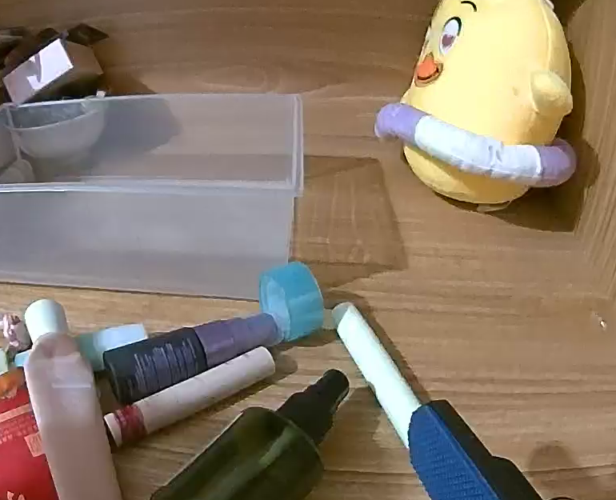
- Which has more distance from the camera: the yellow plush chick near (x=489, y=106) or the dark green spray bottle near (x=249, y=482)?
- The yellow plush chick
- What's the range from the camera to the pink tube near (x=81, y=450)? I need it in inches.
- ~6.5 in
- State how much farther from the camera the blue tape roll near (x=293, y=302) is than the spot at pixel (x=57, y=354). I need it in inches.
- ~1.4 in
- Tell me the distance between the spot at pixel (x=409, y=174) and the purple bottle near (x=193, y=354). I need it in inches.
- ~11.0 in
